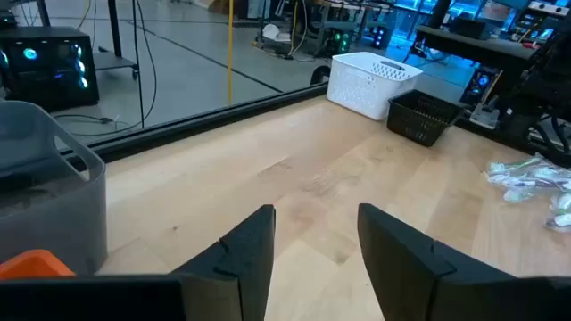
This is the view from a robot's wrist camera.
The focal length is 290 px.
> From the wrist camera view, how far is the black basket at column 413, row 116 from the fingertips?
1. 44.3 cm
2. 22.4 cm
1.
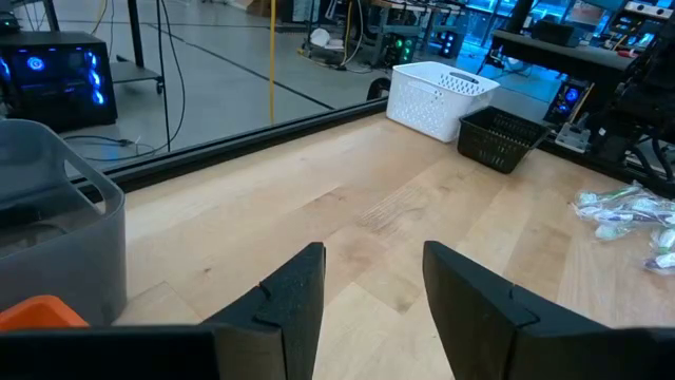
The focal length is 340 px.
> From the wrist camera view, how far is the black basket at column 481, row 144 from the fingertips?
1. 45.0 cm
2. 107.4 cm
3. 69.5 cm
1.
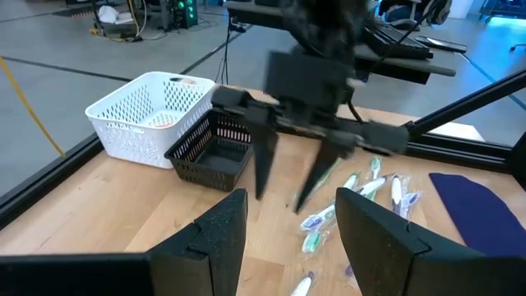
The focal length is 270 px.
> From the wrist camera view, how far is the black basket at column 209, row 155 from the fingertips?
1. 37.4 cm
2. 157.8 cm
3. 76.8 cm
1.
